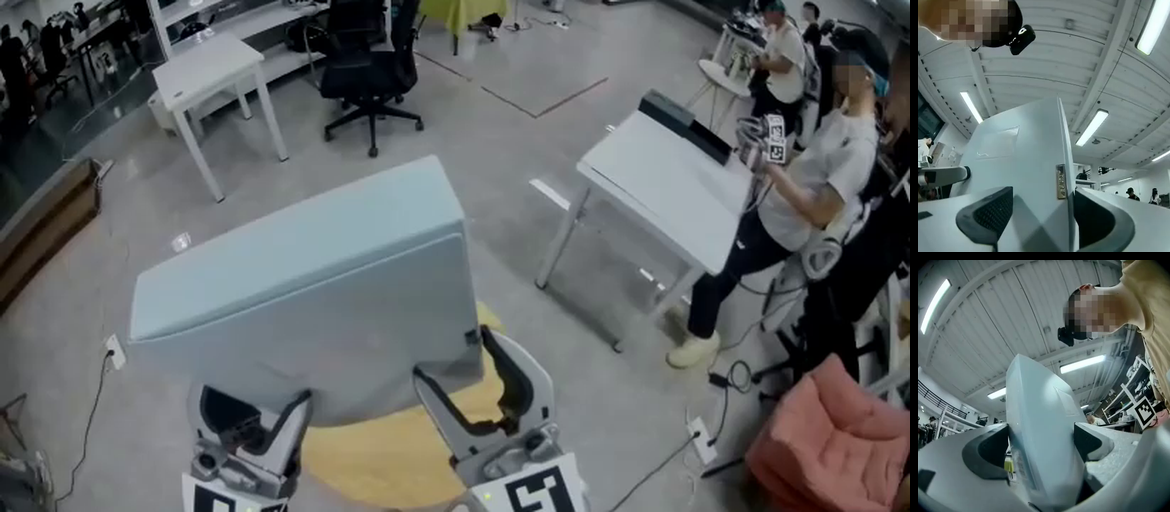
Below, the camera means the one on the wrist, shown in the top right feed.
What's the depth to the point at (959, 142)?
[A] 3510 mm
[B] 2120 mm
A
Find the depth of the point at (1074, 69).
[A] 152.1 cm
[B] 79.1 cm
A
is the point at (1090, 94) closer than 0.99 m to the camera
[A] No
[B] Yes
A
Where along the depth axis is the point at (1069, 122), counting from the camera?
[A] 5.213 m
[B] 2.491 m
B
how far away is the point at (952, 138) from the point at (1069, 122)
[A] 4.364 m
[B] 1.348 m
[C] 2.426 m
A
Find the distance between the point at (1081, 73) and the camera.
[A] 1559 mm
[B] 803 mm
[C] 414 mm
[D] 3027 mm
A
